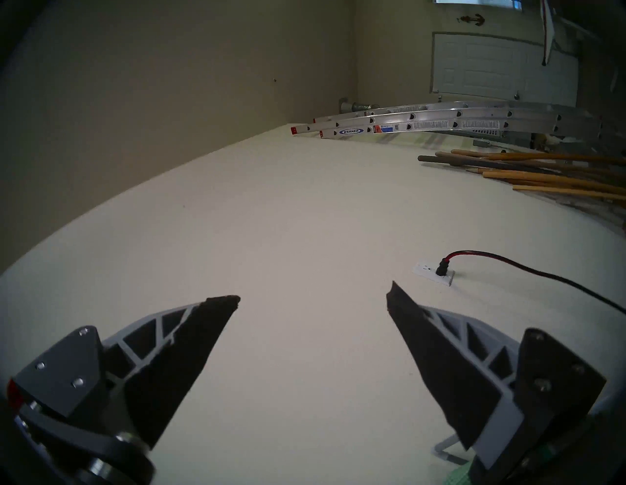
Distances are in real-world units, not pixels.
Prompt: How far are the spot at (255, 126) and the spot at (160, 151) from each other?
Response: 3.3 ft

Prompt: What distance is the spot at (255, 126) from the camera at?
Response: 7.7 ft

Prompt: Compare the depth of the spot at (364, 196) and the spot at (160, 151); which is closer to the camera?
Response: the spot at (364, 196)

